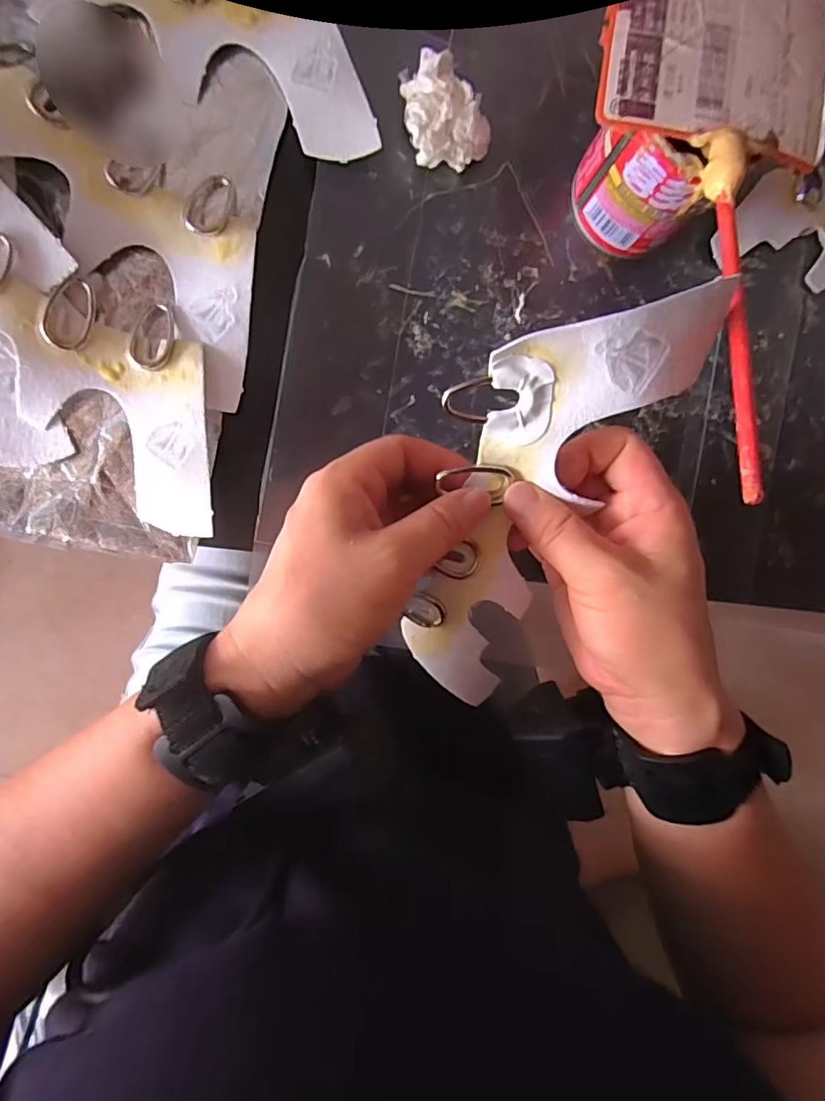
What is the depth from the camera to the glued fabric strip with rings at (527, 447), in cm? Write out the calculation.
Opposite edges: (717, 278), (480, 703)
Actual size across the line of sight ≈ 20.7 cm
Size in the image = √((717 − 480)² + (703 − 278)²) = 487 px
Focal length ≈ 540 px
Depth = focal length × actual size ÷ size in the image = 540 × 20.7 ÷ 487 = 23.0 cm
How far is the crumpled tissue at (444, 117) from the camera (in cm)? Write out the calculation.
Opposite edges: (423, 47), (462, 172)
Actual size across the line of sight ≈ 6.5 cm
Size in the image = √((462 − 423)² + (172 − 47)²) = 131 px
Depth = focal length × actual size ÷ size in the image = 540 × 6.5 ÷ 131 = 26.8 cm
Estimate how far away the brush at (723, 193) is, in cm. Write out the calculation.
Opposite edges: (727, 131), (746, 506)
Actual size across the line of sight ≈ 13.8 cm
Size in the image = √((746 − 727)² + (506 − 131)²) = 375 px
Depth = focal length × actual size ÷ size in the image = 540 × 13.8 ÷ 375 = 19.9 cm
